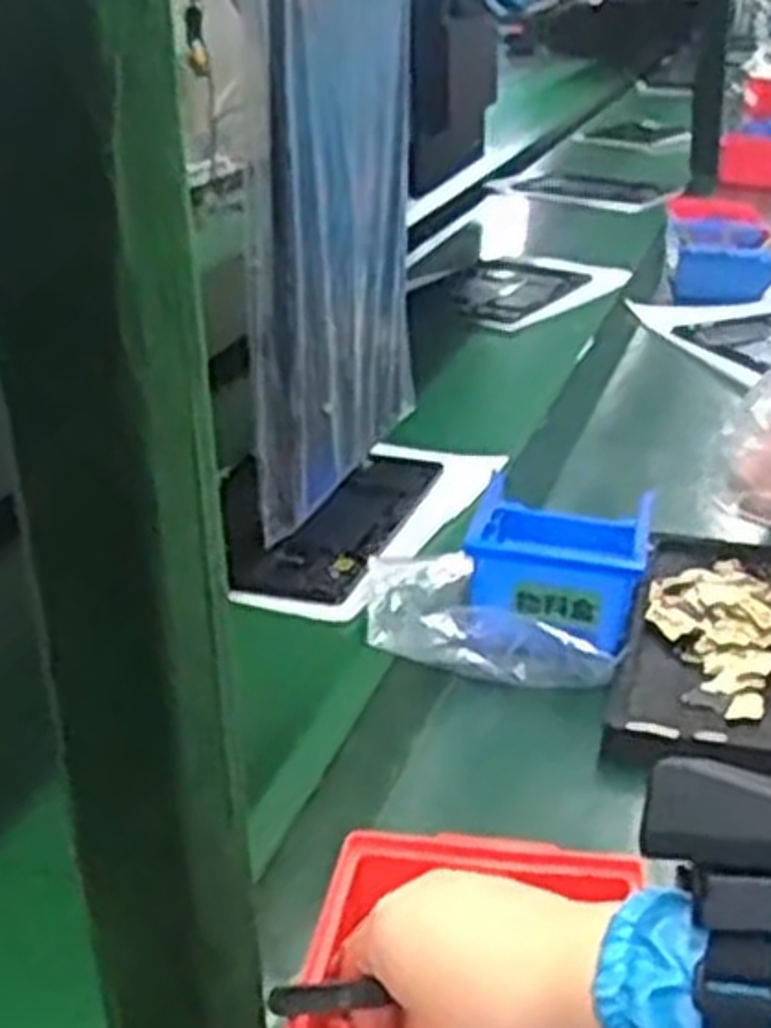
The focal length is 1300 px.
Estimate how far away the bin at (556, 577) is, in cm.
82.3
